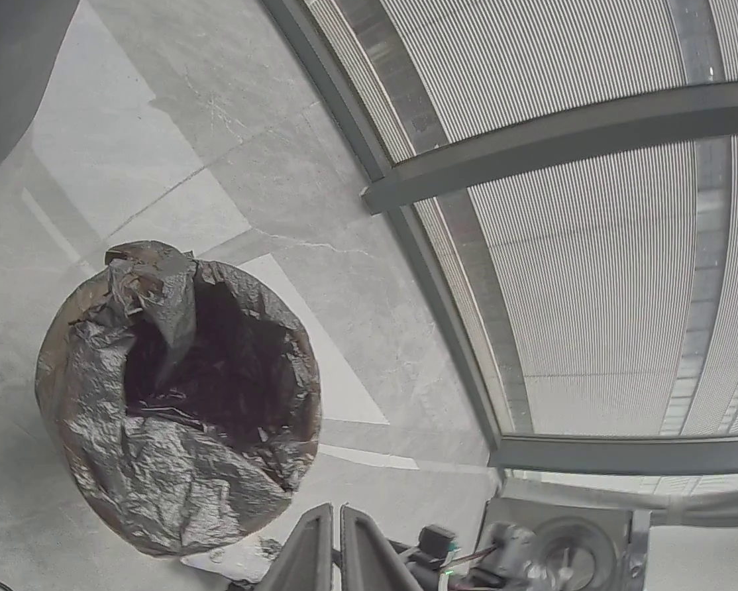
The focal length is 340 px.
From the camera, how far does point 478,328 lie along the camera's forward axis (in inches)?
51.22

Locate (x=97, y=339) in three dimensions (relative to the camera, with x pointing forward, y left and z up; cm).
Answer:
(17.1, 16.6, -2.4)

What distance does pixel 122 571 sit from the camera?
0.30 m

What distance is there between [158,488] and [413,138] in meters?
0.98

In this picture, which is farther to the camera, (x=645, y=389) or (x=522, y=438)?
(x=522, y=438)

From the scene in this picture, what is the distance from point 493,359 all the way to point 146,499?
53.79 inches

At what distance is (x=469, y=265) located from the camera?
1132mm

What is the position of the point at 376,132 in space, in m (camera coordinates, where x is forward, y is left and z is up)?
(0.954, -0.028, 0.470)

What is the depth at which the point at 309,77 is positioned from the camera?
813 mm

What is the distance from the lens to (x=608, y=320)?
1031mm

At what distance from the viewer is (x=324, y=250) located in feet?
2.49

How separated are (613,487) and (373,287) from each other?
1.67 m

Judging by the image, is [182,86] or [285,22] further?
[285,22]

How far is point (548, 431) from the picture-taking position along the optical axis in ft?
5.07

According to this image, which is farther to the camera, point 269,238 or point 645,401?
point 645,401

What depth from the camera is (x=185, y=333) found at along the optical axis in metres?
0.24

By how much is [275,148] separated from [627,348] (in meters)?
1.27

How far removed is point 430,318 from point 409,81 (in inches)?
29.08

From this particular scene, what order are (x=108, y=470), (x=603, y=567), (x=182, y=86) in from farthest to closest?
(x=603, y=567) → (x=182, y=86) → (x=108, y=470)

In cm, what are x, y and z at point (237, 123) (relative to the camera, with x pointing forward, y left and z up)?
(59.7, 24.4, 33.5)

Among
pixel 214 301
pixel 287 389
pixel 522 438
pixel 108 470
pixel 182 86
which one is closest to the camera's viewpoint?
pixel 108 470

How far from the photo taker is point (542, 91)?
2.383 feet

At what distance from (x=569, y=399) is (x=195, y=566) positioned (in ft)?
4.89
